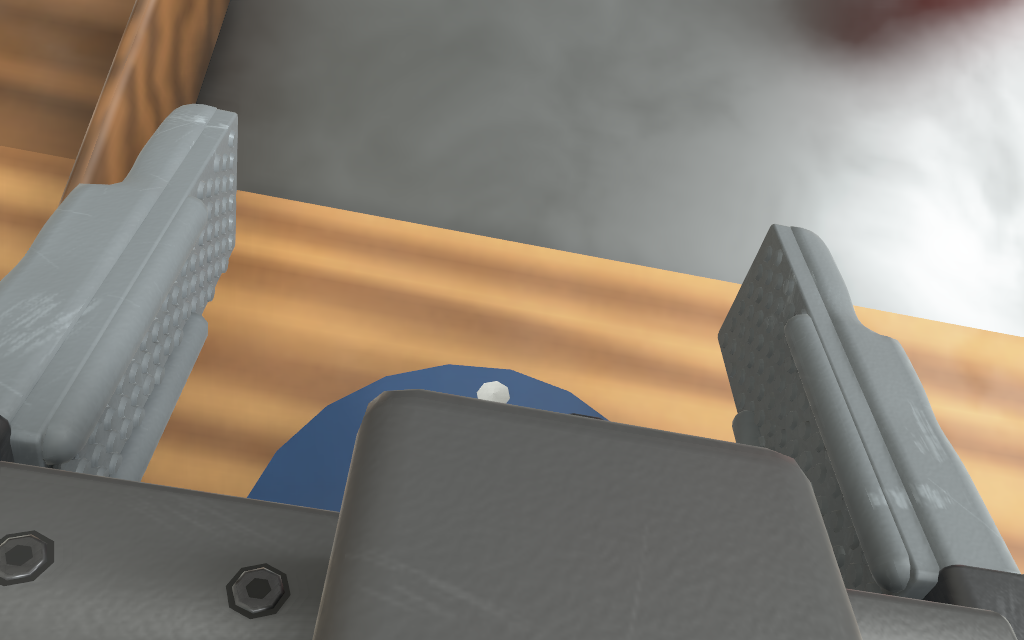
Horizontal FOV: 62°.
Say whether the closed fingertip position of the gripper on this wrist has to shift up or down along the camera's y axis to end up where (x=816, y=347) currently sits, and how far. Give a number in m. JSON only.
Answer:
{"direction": "down", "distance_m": 0.020}

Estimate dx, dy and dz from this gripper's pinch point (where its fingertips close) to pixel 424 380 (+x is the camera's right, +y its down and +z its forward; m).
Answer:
(-0.013, 0.027, -0.005)

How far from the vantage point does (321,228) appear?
25.7 centimetres

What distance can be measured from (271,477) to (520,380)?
4.6 centimetres

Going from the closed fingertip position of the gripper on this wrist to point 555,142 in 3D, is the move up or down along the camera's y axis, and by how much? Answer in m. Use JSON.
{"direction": "up", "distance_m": 0.042}

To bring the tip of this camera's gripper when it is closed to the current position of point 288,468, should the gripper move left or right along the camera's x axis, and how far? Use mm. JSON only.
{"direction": "left", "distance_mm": 36}

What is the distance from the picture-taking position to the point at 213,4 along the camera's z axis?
0.266 meters

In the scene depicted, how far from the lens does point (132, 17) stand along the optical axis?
0.224 meters

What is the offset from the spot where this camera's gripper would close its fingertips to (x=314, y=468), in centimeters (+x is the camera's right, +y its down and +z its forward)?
(-3.2, 4.1, -1.2)

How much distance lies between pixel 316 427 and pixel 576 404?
1.82 inches

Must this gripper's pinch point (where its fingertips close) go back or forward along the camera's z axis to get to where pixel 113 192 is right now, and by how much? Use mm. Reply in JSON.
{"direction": "back", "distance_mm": 41}

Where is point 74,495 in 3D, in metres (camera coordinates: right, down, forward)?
(-0.036, 0.014, 0.069)

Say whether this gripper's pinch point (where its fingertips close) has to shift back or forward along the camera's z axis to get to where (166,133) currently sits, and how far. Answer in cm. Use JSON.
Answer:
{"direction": "back", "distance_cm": 2.5}

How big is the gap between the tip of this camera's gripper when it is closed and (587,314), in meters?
0.102

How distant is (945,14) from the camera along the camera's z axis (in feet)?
1.025

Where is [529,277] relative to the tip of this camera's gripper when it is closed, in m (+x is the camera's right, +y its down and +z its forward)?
(0.008, 0.003, 0.100)

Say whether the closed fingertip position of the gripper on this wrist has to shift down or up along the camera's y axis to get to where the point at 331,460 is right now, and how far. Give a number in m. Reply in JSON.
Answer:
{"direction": "down", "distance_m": 0.040}

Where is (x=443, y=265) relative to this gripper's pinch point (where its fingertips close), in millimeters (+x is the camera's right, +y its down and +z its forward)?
(-18, 0, 99)

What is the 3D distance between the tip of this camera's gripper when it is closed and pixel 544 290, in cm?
10.0
